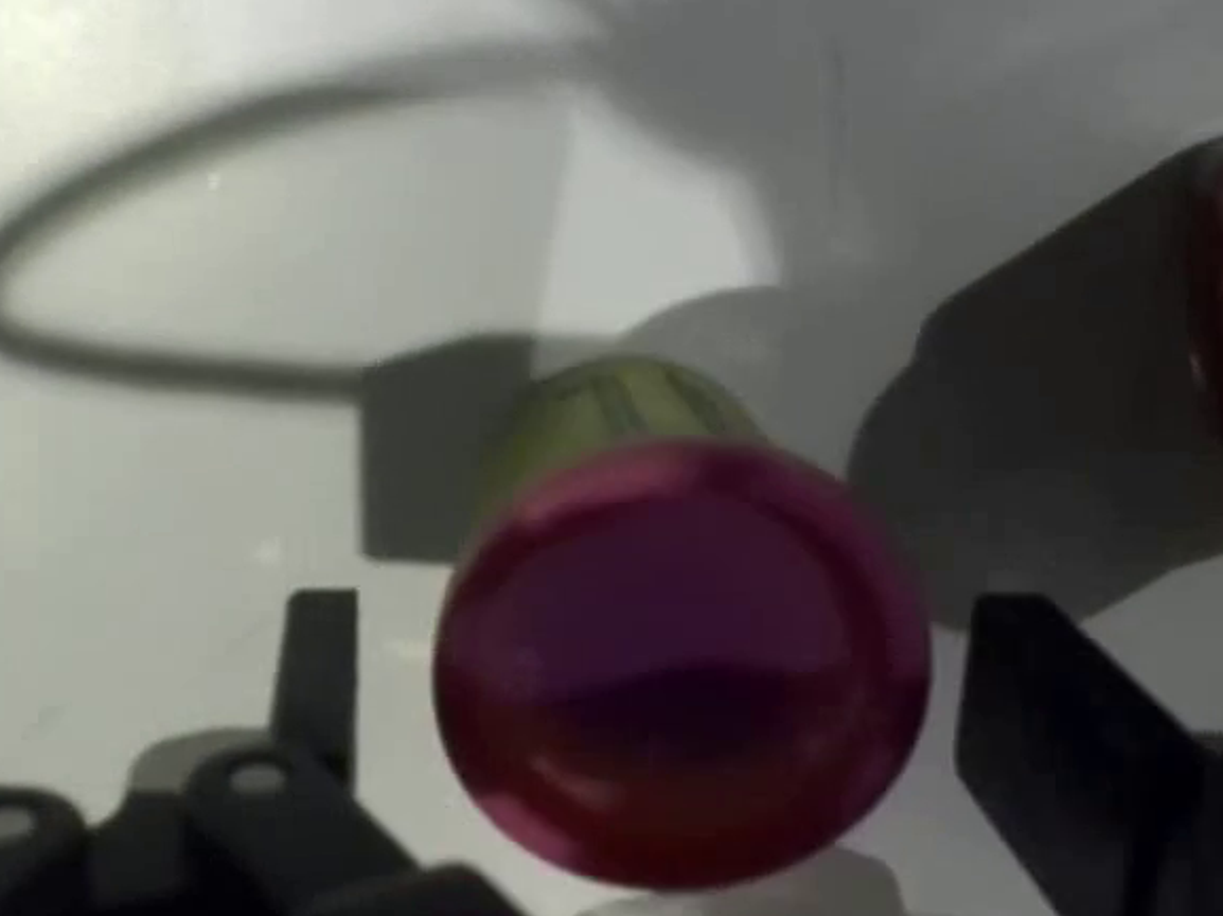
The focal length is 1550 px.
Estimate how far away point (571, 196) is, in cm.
19.6
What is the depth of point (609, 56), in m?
0.19
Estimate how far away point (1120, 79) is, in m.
0.19
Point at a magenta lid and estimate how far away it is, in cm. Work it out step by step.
Position in the image: (683, 645)
Endpoints: (435, 664), (929, 664)
Apparent size = 929 - 435 = 494 px
True size ≈ 5.1 cm
Distance from the camera = focal length · true size / apparent size = 1550 · 5.1 / 494 = 16.0 cm
